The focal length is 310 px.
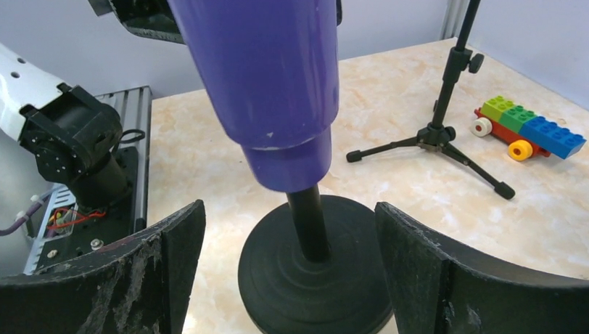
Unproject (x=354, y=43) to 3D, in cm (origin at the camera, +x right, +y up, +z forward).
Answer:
(14.1, 29.2, 73.7)

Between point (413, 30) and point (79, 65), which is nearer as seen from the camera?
point (79, 65)

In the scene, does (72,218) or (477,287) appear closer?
(477,287)

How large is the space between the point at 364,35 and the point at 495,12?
27.6 cm

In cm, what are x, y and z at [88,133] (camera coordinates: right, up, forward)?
(-22.0, 3.6, 33.5)

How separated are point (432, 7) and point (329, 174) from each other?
1.844 ft

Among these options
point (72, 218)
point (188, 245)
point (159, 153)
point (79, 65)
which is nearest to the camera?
point (188, 245)

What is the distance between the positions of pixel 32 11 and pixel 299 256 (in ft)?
2.071

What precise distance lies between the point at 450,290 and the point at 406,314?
0.036m

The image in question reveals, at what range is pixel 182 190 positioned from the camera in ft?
1.443

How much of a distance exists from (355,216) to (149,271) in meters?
0.155

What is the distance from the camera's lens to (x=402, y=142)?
448 millimetres

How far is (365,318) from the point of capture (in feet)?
0.562

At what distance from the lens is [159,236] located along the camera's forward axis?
100 mm

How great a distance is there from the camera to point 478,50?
2.253 feet

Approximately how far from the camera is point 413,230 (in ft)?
0.350

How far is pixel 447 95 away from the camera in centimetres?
39.3

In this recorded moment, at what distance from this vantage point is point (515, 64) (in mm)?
642

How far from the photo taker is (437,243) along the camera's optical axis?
0.095 m

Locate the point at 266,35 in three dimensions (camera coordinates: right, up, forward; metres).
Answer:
(-0.005, 0.023, 0.055)

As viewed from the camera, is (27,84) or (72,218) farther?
(72,218)

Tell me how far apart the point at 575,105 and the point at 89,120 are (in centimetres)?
72.4

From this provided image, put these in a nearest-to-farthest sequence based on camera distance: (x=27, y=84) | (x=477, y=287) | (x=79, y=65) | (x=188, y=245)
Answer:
(x=477, y=287) < (x=188, y=245) < (x=27, y=84) < (x=79, y=65)
